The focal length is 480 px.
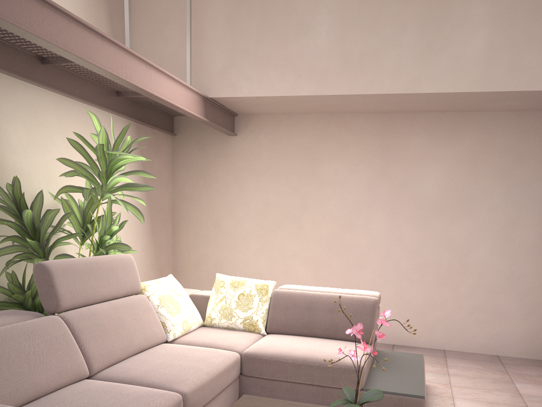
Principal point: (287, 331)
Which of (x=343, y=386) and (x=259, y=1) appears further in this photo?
(x=259, y=1)

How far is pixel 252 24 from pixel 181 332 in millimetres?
2746

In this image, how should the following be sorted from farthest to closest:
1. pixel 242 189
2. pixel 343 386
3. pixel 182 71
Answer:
pixel 242 189, pixel 182 71, pixel 343 386

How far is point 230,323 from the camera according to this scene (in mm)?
3537

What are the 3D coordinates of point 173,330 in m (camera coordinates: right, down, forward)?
(-0.75, -0.01, 3.19)

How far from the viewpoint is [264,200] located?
16.5ft

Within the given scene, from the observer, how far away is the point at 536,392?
3.69 m

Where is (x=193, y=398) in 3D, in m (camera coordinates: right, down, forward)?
(-0.47, 0.33, 2.40)

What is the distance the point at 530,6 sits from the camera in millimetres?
3517

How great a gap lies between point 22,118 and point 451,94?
10.4ft

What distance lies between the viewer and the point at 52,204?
357 centimetres

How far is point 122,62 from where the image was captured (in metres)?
3.07

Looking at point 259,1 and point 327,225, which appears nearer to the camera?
point 259,1

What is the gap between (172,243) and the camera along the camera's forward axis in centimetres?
538

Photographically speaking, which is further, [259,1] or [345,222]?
[345,222]

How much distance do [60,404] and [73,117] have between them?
266 centimetres

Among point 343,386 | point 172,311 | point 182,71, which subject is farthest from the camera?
point 182,71

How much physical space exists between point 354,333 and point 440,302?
10.7 feet

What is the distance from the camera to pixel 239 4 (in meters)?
4.04

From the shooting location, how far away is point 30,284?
10.3 ft

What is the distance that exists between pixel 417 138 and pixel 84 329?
3550mm

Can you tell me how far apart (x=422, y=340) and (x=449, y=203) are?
53.5 inches

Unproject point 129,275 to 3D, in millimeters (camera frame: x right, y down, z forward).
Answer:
(-985, -350, 3005)
